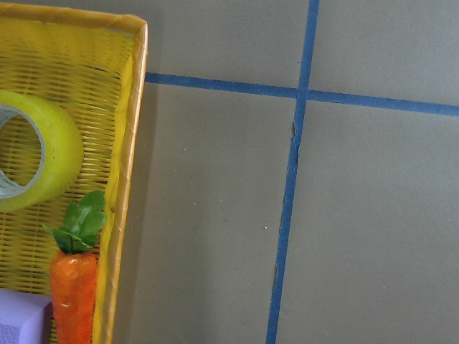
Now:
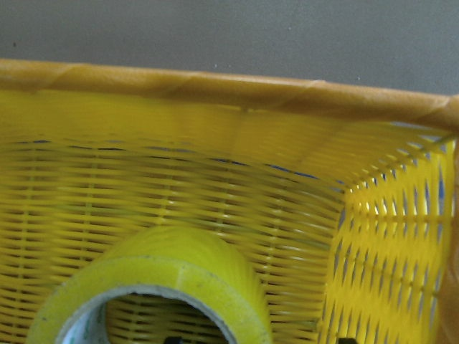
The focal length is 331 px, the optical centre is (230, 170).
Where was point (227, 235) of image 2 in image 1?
[62, 104]
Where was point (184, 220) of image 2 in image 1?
[38, 95]
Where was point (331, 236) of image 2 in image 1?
[116, 104]
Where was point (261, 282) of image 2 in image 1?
[79, 128]
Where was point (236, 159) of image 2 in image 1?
[64, 61]
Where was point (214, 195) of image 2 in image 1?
[54, 81]
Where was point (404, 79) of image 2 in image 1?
[160, 21]
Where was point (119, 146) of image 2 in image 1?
[2, 54]
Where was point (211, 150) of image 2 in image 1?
[49, 55]
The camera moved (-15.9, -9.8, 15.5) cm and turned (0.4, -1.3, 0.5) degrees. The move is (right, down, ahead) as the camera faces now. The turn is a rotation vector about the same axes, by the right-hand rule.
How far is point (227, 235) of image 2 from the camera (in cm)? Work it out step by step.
Same point in image 1: (62, 104)
Lens distortion: small
Without the rotation = (62, 104) rotated by (-0.4, 1.3, -0.5) degrees = (71, 109)
Shift in x = 71 - 227 = -156 px
Pixels from centre = 71 - 230 = -159 px
Depth = (focal length * move right - pixels from centre * move ahead) / shift = (331 * (-15.9) - (-159) * 15.5) / (-156) = (-5262.9 - (-2464.5)) / (-156) = -2798.4 / (-156) = 17.9 cm
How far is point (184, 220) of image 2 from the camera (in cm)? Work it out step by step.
Same point in image 1: (38, 95)
Lens distortion: small
Without the rotation = (38, 95) rotated by (-0.4, 1.3, -0.5) degrees = (48, 100)
Shift in x = 48 - 184 = -136 px
Pixels from centre = 48 - 230 = -182 px
Depth = (focal length * move right - pixels from centre * move ahead) / shift = (331 * (-15.9) - (-182) * 15.5) / (-136) = (-5262.9 - (-2821)) / (-136) = -2441.9 / (-136) = 18.0 cm
